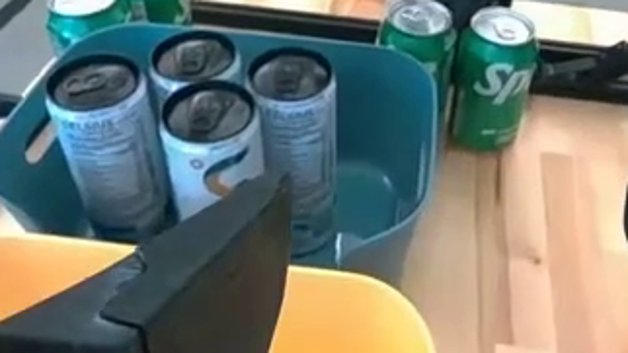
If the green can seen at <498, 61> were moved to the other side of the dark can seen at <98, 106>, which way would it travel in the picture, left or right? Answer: left
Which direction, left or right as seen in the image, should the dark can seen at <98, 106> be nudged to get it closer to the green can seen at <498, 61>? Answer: right
